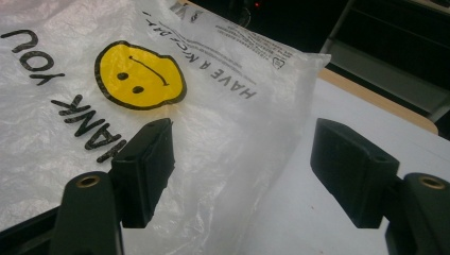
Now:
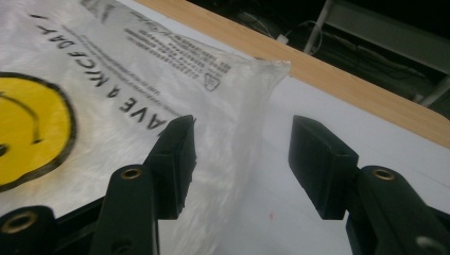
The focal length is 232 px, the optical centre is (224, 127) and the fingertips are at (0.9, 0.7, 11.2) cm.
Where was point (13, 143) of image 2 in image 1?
[145, 86]
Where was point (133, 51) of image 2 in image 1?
[222, 39]
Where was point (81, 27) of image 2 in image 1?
[172, 24]
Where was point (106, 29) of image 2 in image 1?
[196, 25]
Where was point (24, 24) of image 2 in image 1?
[140, 17]
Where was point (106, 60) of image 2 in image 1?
[198, 45]
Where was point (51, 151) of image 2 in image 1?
[173, 92]
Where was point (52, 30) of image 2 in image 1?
[154, 23]
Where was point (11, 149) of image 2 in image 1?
[144, 89]
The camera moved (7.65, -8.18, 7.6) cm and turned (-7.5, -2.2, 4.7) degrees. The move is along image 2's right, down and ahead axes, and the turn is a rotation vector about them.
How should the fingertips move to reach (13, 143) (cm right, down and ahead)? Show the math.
In image 1: (145, 86)
Lens distortion: small
With the camera's turn undone = (145, 86) rotated by (7.5, 2.2, -4.7) degrees = (148, 61)
Disparity in x = 148 - 13 = 135 px
Pixels from centre = 148 - 224 = -76 px
Depth = (focal length · move right - pixels from centre · move ahead) / disparity = (232 · 7.65 - (-76) · 7.6) / 135 = (1774.8 - (-577.6)) / 135 = 2352.4 / 135 = 17.4 cm
Right of the camera ≈ -16.1 cm
Down from the camera ≈ 1.3 cm
From the fingertips = (right, down, depth) - fingertips = (-16.1, 1.3, 17.4) - (0.9, 0.7, 11.2) = (-17.0, 0.6, 6.2) cm
Between the fingers? no
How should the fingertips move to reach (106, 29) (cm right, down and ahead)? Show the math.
In image 1: (196, 25)
Lens distortion: small
With the camera's turn undone = (196, 25) rotated by (7.5, 2.2, -4.7) degrees = (193, -11)
Disparity in x = 193 - 106 = 87 px
Pixels from centre = 193 - 224 = -31 px
Depth = (focal length · move right - pixels from centre · move ahead) / disparity = (232 · 7.65 - (-31) · 7.6) / 87 = (1774.8 - (-235.6)) / 87 = 2010.4 / 87 = 23.1 cm
Right of the camera ≈ -11.9 cm
Down from the camera ≈ -9.9 cm
From the fingertips = (right, down, depth) - fingertips = (-11.9, -9.9, 23.1) - (0.9, 0.7, 11.2) = (-12.8, -10.6, 11.9) cm
Between the fingers? no
